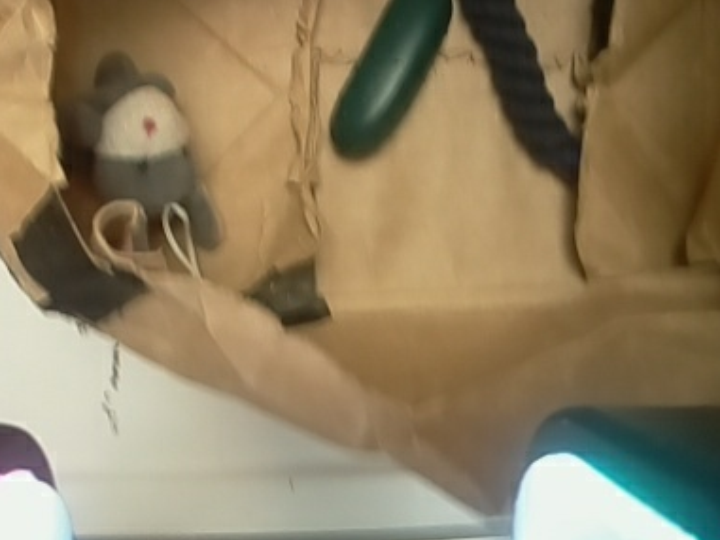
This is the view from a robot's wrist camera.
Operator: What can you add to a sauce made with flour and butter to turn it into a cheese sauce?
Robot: Milk and grated cheese
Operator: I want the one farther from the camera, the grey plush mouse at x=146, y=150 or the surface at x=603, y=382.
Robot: The grey plush mouse at x=146, y=150
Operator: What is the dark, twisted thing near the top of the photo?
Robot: It looks like a piece of thick, dark rope.
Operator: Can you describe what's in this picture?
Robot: Parts of a gripper reach towards crumpled brown paper on a pale surface, with a small grey and white stuffed toy, a smooth green object and a dark twisted rope lying on the paper.
